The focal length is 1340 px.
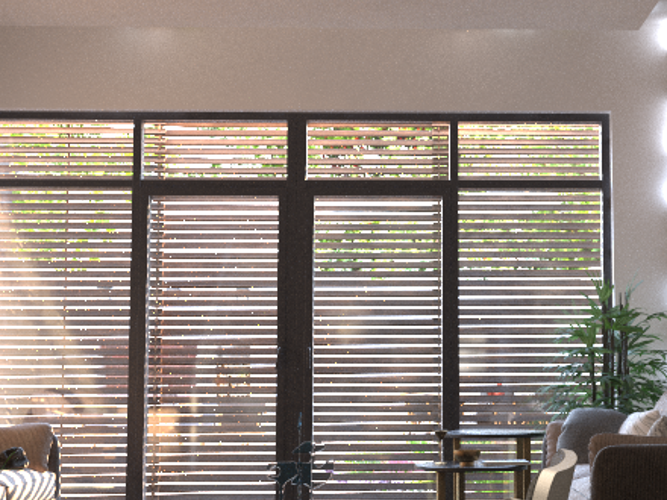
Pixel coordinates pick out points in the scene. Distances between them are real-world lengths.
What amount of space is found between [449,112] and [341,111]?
30.8 inches

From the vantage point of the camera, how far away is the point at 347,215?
9.79m

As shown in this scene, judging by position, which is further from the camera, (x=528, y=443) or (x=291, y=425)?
(x=291, y=425)

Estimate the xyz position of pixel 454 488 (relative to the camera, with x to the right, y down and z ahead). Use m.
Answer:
(0.81, 1.60, 8.96)

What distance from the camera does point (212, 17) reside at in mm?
9167

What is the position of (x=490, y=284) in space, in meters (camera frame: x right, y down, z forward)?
(1.14, 0.25, 9.69)

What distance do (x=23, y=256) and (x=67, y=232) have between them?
1.16ft

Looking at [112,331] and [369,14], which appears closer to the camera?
[369,14]

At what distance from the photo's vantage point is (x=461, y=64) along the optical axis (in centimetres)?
967

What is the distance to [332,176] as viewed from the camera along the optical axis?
386 inches

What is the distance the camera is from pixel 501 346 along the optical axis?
31.6ft

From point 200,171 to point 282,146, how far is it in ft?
2.03

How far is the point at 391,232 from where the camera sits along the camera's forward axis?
32.0 ft

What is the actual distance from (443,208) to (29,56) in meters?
3.15

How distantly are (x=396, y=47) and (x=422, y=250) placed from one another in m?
1.48

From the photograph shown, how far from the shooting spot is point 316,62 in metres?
9.72

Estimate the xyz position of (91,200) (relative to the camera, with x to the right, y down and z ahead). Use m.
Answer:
(-1.73, -0.36, 9.88)

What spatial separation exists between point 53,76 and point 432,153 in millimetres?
2764

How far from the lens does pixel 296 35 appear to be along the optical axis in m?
9.75

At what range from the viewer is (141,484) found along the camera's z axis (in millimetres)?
9598

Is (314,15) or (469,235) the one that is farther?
(469,235)
